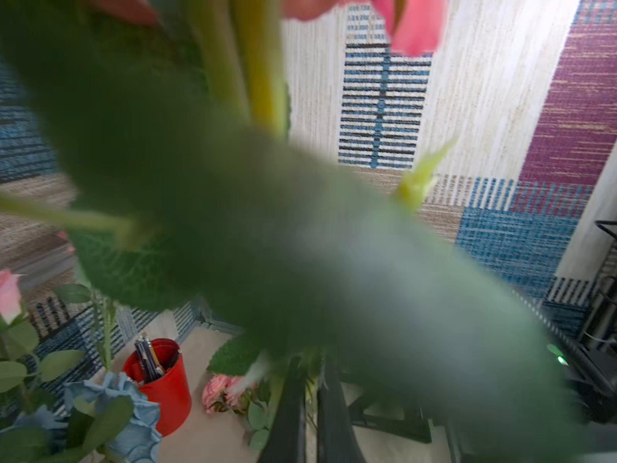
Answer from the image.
The z-distance from the camera to the surface at [575, 228] is 51.4 cm.
The 3D distance between the surface at [509, 44] and the surface at [42, 440] comes to 75.5 cm.
The surface at [42, 440] lies at roughly 22.2 cm from the camera.
Looking at the surface at [82, 411] and the surface at [460, 127], the one further back is the surface at [460, 127].
Of the surface at [122, 407] and the surface at [509, 44], the more remote from the camera is the surface at [509, 44].
The depth at the surface at [591, 18] is 39.2 cm.
The vector from the surface at [460, 127] to the surface at [591, 18] has a length of 21.9 cm.
